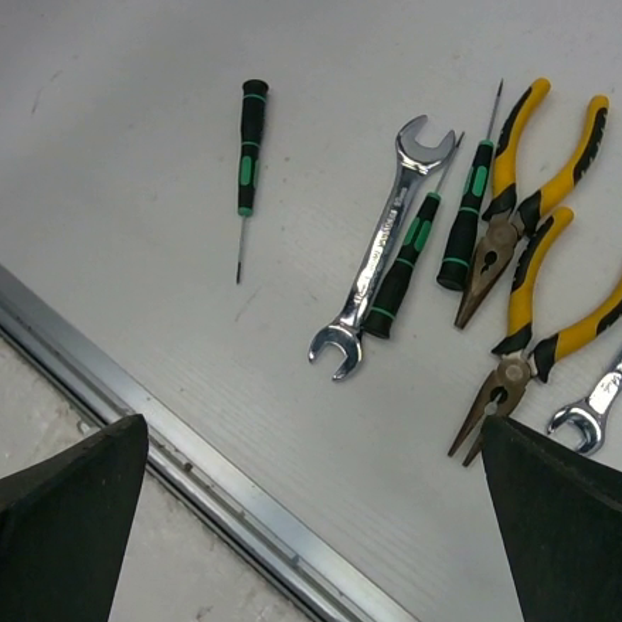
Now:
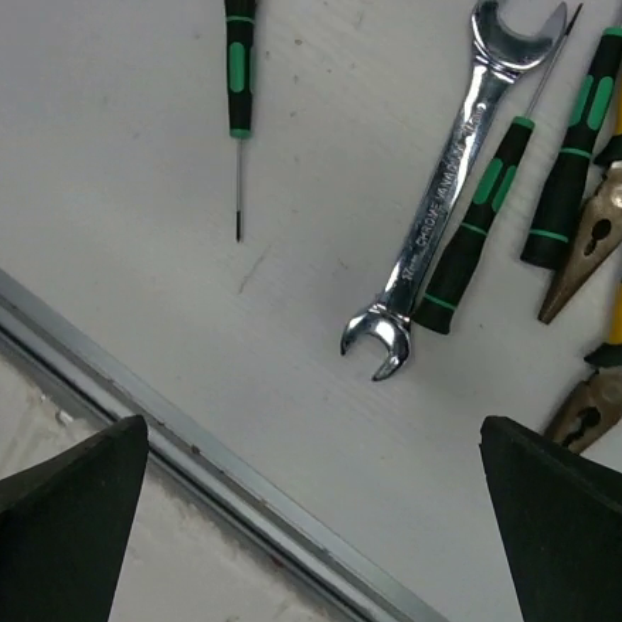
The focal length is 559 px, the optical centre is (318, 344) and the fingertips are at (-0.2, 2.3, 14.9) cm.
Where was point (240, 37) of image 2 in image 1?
[249, 153]
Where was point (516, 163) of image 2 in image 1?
[430, 220]
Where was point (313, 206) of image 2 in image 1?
[293, 257]
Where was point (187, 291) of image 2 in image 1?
[196, 322]
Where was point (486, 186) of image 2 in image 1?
[410, 233]
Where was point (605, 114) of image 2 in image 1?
[485, 188]
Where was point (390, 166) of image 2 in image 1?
[346, 230]
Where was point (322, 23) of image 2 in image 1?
[302, 148]
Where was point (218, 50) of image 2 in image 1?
[234, 164]
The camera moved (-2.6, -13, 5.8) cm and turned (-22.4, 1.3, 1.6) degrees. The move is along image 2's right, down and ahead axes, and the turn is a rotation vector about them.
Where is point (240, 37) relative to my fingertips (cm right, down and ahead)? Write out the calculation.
Match in image 1: (249, 153)
Lens distortion: small
Corrected for the turn = (249, 153) rotated by (22.4, -1.3, -1.6) degrees = (206, -145)
Parallax in y = -145 - 37 = -182 px
Pixels from centre = -145 - 344 = -489 px
Depth = (focal length · move down - pixels from centre · move ahead) / parallax = (559 · (-13) - (-489) · 5.8) / (-182) = (-7267 - (-2836.2)) / (-182) = -4430.8 / (-182) = 24.3 cm
Right of the camera = (x - centre x) · depth / focal length = (240 - 318) · 24.3 / 559 = -3.4 cm
Down from the camera = (y - centre y) · depth / focal length = (37 - 344) · 24.3 / 559 = -13.3 cm
From the fingertips = (right, down, depth) - fingertips = (-3.4, -13.3, 24.3) - (-0.2, 2.3, 14.9) = (-3.2, -15.6, 9.4) cm
Between the fingers? no
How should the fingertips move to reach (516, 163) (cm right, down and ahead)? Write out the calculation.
Match in image 1: (430, 220)
Lens distortion: small
Corrected for the turn = (430, 220) rotated by (22.4, -1.3, -1.6) degrees = (429, -49)
Parallax in y = -49 - 163 = -212 px
Pixels from centre = -49 - 344 = -393 px
Depth = (focal length · move down - pixels from centre · move ahead) / parallax = (559 · (-13) - (-393) · 5.8) / (-212) = (-7267 - (-2279.4)) / (-212) = -4987.6 / (-212) = 23.5 cm
Right of the camera = (x - centre x) · depth / focal length = (516 - 318) · 23.5 / 559 = 8.3 cm
Down from the camera = (y - centre y) · depth / focal length = (163 - 344) · 23.5 / 559 = -7.6 cm
From the fingertips = (right, down, depth) - fingertips = (8.3, -7.6, 23.5) - (-0.2, 2.3, 14.9) = (8.5, -9.9, 8.6) cm
Between the fingers? no
